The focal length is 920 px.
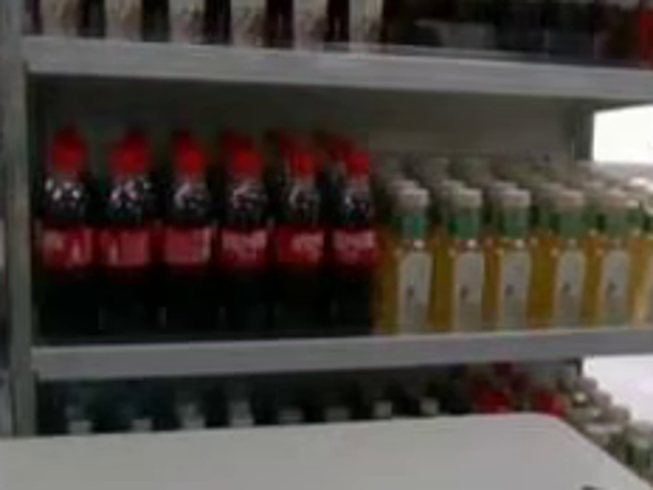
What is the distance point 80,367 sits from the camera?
111.7 cm

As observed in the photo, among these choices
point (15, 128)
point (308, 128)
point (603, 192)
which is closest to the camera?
point (15, 128)

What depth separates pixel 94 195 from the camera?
3.826ft

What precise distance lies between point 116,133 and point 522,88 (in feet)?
2.00

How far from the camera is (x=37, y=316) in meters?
1.14

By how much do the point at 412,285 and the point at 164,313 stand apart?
324 millimetres

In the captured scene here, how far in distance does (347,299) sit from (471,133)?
505 mm

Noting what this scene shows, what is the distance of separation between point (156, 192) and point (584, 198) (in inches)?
22.62

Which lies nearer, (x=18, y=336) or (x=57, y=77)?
(x=18, y=336)

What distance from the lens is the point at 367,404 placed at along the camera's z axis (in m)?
1.40

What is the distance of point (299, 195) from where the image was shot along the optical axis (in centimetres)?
117.8

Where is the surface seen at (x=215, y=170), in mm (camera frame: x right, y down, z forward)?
(-142, -95, 1215)

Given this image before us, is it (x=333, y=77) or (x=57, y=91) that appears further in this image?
(x=57, y=91)

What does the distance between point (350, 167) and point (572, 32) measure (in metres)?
0.37

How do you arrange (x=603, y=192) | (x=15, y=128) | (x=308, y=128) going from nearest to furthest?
(x=15, y=128) → (x=603, y=192) → (x=308, y=128)

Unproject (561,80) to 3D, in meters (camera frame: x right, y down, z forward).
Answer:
(0.312, -0.217, 1.222)

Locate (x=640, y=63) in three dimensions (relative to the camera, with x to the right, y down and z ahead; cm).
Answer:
(44.2, -25.4, 129.2)

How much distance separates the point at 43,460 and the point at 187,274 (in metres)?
0.55

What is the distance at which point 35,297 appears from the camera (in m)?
1.14

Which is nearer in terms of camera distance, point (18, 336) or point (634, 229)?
point (18, 336)

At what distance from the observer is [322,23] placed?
1.18m

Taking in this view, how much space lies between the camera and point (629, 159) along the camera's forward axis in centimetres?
168.5

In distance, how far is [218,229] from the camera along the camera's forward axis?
1.18 metres
